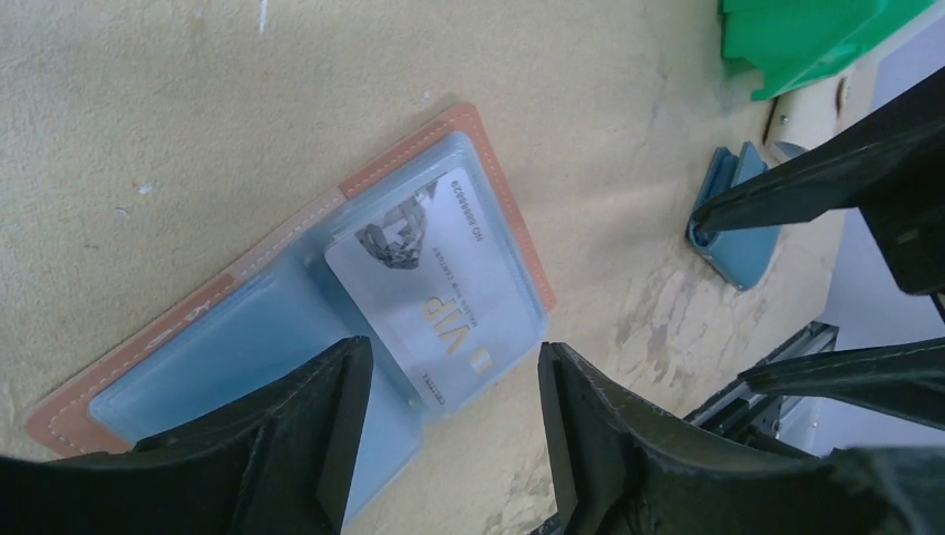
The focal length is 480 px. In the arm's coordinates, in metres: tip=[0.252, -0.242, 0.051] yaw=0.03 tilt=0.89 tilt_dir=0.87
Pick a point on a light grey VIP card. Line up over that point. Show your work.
Light grey VIP card: at (421, 264)
Spot straight below the gripper: (406, 326)
Gap right in the picture: about 0.005 m
Gap up in the picture: about 0.022 m
Picture right, in the arm's axes = (cos(yaw), sin(yaw)) = (cos(0.03), sin(0.03)) = (1.000, 0.030)
Picture up, in the arm's axes = (-sin(yaw), cos(yaw)) = (-0.030, 1.000)
Move = gap right * picture right + gap up * picture up = 0.005 * (1.000, 0.030) + 0.022 * (-0.030, 1.000) = (0.004, 0.022) m
Target = tip + move = (0.252, -0.242) + (0.004, 0.022) = (0.256, -0.220) m
Length of the move = sqrt(0.004^2 + 0.022^2) = 0.022 m
Lined up before the move (within 0.02 m)? 0.022 >= 0.02, so no
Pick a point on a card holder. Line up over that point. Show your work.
Card holder: at (300, 298)
Spot straight below the gripper: (406, 326)
Gap right in the picture: about -0.036 m
Gap up in the picture: about 0.016 m
Picture right, in the arm's axes = (cos(yaw), sin(yaw)) = (cos(0.03), sin(0.03)) = (1.000, 0.030)
Picture up, in the arm's axes = (-sin(yaw), cos(yaw)) = (-0.030, 1.000)
Move = gap right * picture right + gap up * picture up = -0.036 * (1.000, 0.030) + 0.016 * (-0.030, 1.000) = (-0.036, 0.015) m
Target = tip + move = (0.252, -0.242) + (-0.036, 0.015) = (0.216, -0.227) m
Length of the move = sqrt((-0.036)^2 + 0.015^2) = 0.039 m
Lined up before the move (within 0.02 m)? 0.039 >= 0.02, so no
